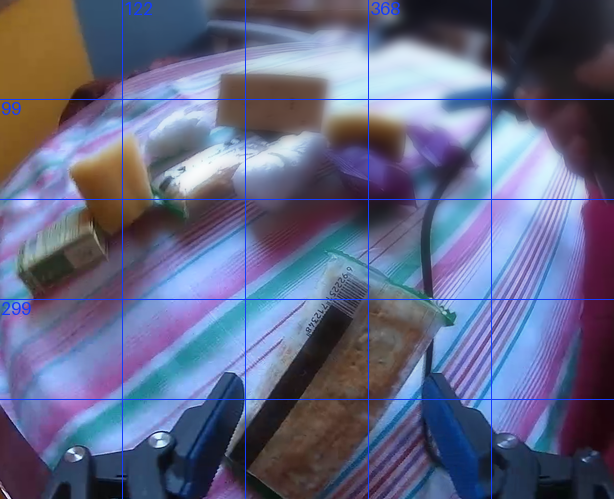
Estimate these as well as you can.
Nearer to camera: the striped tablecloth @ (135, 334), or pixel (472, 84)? The striped tablecloth @ (135, 334).
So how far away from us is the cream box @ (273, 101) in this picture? 25.0 cm.
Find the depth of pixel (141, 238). 20.5 cm.
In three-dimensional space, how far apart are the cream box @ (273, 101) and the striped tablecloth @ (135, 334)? 20.9 cm.
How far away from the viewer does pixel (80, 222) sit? 17.5 cm.
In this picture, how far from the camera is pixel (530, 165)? 28.7 cm.
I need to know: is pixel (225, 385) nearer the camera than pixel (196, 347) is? Yep.
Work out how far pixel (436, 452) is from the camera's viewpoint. 11.9 cm.
